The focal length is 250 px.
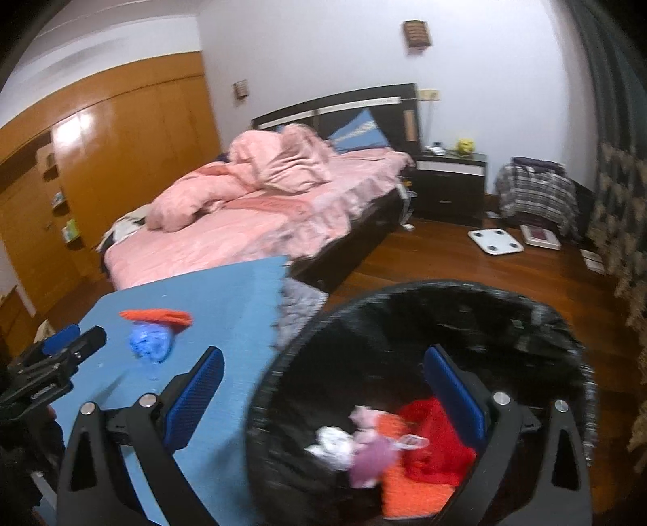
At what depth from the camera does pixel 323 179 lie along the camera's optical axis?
1.11 metres

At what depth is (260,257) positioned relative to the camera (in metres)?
0.80

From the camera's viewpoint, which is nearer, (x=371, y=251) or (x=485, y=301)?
(x=485, y=301)

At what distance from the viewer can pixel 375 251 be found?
55.23 inches

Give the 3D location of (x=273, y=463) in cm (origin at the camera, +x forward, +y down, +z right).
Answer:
(14.9, 14.3, -3.9)

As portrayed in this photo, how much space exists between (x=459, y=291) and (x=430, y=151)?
63.48 inches

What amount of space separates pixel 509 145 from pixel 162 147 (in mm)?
3693

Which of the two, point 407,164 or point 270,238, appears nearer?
point 270,238

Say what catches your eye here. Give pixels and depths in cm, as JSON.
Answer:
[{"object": "black-lined bin", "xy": [404, 308], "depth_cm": 30.4}]

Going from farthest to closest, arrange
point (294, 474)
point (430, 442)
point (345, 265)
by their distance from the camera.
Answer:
1. point (345, 265)
2. point (430, 442)
3. point (294, 474)

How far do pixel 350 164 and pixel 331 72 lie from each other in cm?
119.5

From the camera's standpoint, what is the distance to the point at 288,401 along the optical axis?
0.725 ft

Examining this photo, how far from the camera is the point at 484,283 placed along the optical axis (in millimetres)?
1016

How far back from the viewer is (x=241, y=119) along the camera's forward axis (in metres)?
2.62

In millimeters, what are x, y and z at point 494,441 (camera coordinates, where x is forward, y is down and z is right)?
(43, 44, 46)

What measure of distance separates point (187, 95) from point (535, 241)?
13.525 feet

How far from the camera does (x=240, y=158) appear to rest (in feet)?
4.01

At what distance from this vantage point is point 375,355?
29.4cm
